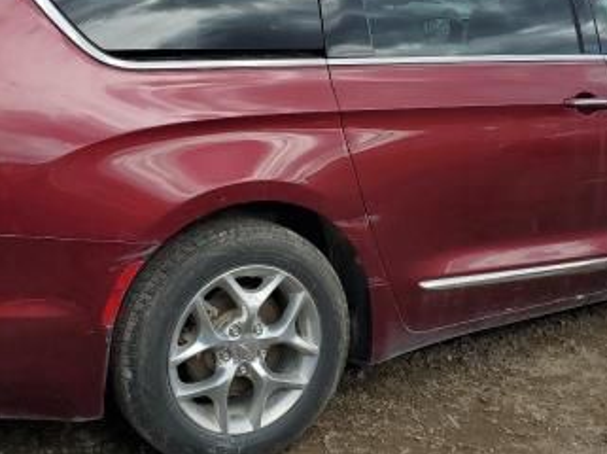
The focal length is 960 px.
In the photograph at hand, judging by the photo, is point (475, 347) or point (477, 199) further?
point (475, 347)

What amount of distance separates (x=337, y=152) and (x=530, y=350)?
137 centimetres

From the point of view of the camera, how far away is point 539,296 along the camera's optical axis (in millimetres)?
3436

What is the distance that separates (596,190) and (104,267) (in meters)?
1.82

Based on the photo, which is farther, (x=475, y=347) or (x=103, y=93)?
(x=475, y=347)

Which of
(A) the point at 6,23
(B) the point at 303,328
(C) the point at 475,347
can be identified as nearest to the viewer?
(A) the point at 6,23

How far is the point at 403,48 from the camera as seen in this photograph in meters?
3.05

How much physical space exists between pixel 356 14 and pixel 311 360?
1.07m

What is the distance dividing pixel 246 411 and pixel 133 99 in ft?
3.27

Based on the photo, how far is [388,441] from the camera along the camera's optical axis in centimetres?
306

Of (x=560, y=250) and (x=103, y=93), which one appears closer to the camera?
(x=103, y=93)

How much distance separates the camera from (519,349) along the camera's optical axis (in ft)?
12.4

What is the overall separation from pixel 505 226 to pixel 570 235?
1.05ft

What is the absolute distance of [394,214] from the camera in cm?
300

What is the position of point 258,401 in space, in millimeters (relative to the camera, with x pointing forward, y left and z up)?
(2879, 133, -512)

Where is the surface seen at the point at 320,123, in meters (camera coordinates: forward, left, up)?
(2.83, -0.05, 0.30)

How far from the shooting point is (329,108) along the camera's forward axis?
2838 mm

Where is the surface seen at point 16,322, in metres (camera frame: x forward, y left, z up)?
(2.55, 0.75, -0.25)

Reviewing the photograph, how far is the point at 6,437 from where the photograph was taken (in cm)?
311

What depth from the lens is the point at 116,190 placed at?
2533mm

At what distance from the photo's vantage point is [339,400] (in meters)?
3.36

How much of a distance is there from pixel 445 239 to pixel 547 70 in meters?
0.72

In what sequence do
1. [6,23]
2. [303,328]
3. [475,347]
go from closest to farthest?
[6,23], [303,328], [475,347]
